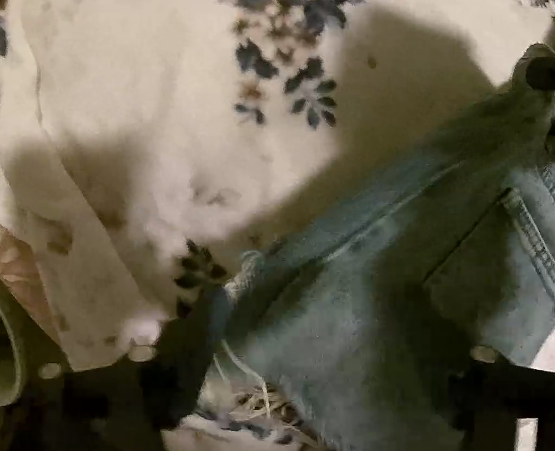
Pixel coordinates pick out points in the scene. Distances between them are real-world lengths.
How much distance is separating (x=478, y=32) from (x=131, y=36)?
0.320 m

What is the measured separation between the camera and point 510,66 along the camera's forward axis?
0.254 m

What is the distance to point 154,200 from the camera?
0.217 metres

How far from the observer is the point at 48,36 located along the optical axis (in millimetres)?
197

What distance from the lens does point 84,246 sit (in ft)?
0.686

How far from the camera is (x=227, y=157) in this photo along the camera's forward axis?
223 mm

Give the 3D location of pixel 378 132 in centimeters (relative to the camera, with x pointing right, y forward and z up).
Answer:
(7.5, 23.6, 6.9)

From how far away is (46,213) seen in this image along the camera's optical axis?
202 millimetres

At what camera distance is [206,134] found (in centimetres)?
22.0

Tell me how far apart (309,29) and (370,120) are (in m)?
0.087

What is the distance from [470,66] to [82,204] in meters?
0.345

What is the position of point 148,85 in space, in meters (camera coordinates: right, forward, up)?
(-0.095, 0.212, 0.097)

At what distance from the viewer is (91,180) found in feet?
0.685

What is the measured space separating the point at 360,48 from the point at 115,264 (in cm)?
24.6

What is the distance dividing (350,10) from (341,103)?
0.292 feet

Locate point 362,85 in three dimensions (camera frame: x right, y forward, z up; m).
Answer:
(0.064, 0.235, 0.107)

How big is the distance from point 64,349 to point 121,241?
102mm

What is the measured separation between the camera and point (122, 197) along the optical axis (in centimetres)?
21.3
